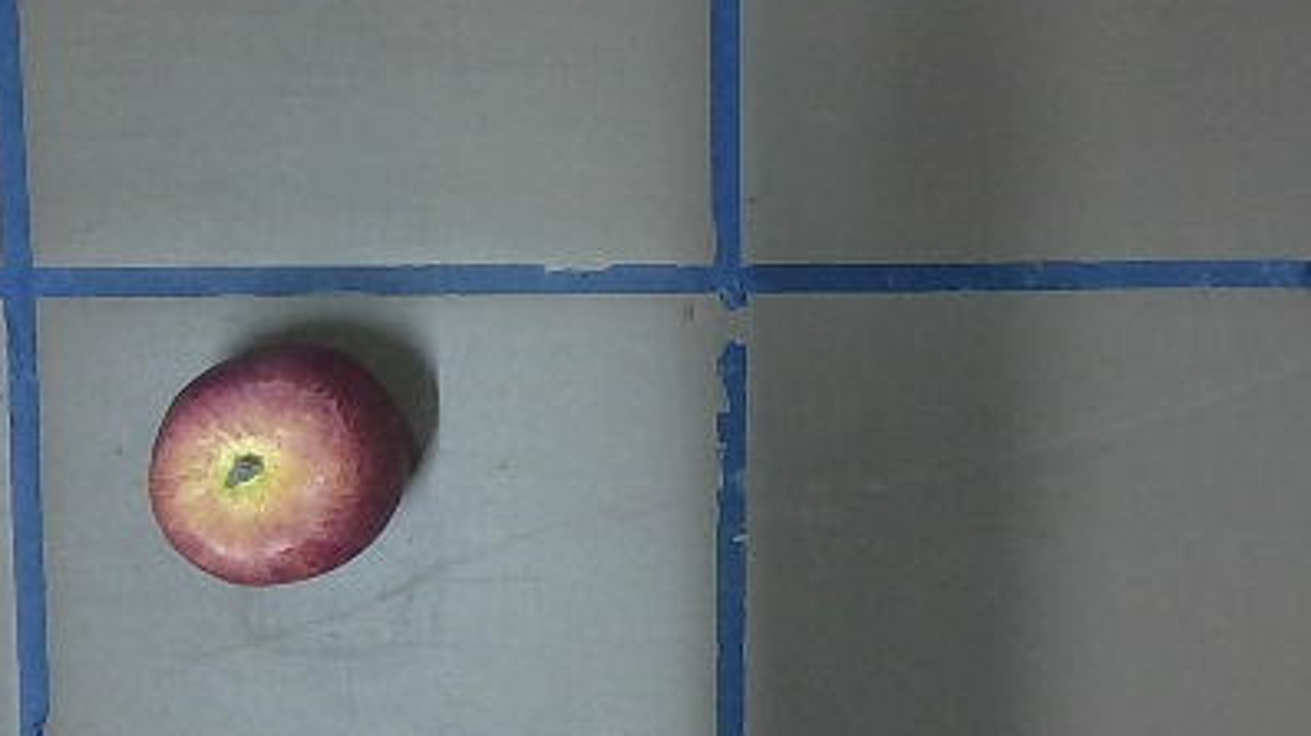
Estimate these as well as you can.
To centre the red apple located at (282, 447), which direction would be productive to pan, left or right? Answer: left
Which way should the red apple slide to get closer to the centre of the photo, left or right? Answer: right
